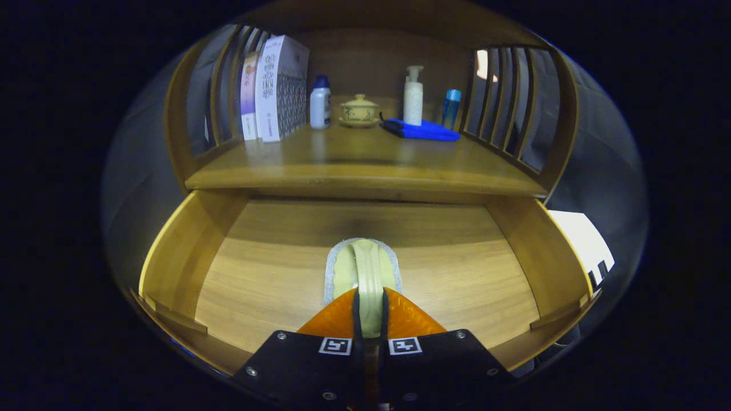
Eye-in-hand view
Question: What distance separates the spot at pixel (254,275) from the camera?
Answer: 20 cm from the camera.

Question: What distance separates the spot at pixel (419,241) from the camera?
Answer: 27 cm from the camera.

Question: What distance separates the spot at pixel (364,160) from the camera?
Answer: 21 cm from the camera.

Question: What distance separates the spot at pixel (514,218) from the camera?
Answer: 26 cm from the camera.

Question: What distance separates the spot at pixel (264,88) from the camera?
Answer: 19 cm from the camera.

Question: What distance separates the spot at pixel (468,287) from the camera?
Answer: 20 cm from the camera.

